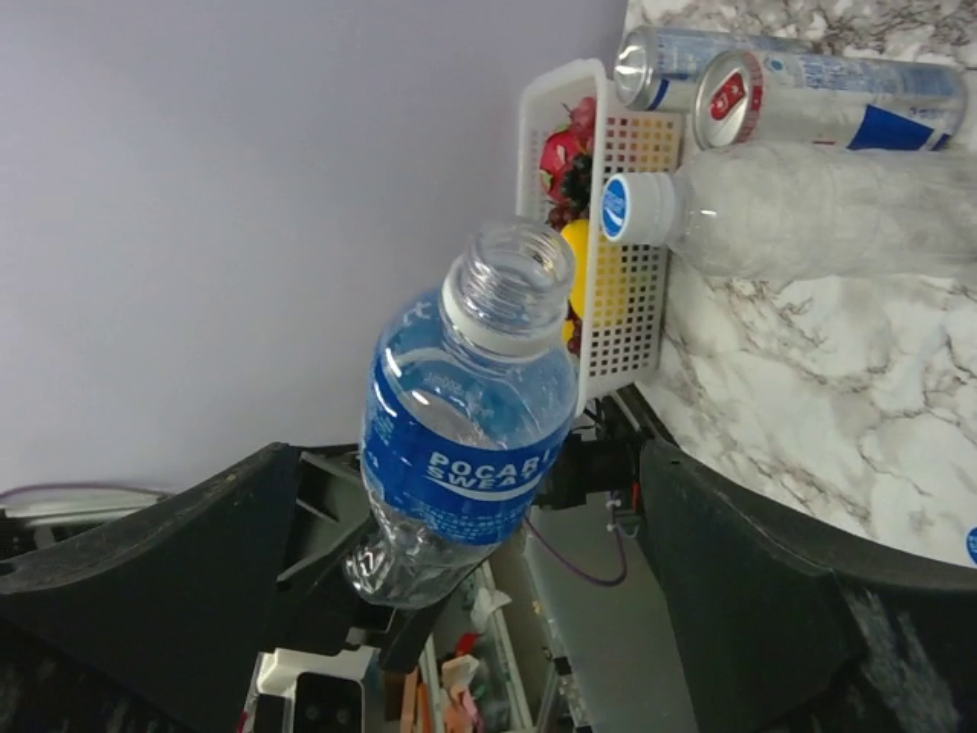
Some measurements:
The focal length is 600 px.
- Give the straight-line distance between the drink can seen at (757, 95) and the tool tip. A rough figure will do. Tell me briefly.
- I'd put it at 25 centimetres.
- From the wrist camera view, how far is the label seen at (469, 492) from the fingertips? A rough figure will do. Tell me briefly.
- Around 3 centimetres, I'd say.
